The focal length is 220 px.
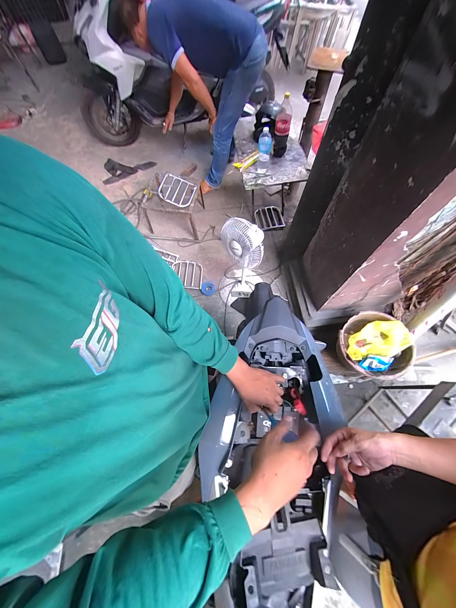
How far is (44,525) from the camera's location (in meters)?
0.166

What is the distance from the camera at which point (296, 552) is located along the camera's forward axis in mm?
501

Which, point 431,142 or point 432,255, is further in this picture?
point 432,255

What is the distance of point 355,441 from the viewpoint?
1.490 feet

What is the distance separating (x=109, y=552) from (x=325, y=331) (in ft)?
4.503

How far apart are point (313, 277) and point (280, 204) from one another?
90.1 cm

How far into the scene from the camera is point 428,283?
1228 millimetres

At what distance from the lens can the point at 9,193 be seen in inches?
6.91

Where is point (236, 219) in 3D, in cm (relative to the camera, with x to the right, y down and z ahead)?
(4.0, -39.5, 103.9)

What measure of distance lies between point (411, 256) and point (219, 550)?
3.596 ft

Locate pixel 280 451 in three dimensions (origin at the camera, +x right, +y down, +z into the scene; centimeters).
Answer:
(8.2, 23.1, 34.6)

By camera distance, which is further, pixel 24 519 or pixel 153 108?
pixel 153 108

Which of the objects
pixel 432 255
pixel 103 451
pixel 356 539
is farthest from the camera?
pixel 432 255

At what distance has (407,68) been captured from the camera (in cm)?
61.6

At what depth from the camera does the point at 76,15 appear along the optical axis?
1496mm

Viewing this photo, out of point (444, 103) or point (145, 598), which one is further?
point (444, 103)

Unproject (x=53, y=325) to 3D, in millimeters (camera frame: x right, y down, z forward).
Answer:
(-145, 18, 183)

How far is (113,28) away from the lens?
1481mm

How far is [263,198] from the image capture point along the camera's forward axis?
1960 millimetres

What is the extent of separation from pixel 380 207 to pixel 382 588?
106.2 cm

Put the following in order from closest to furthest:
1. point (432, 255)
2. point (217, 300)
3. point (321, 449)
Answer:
point (321, 449) → point (432, 255) → point (217, 300)

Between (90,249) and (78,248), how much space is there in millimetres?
13

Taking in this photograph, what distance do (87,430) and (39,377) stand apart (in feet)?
0.242
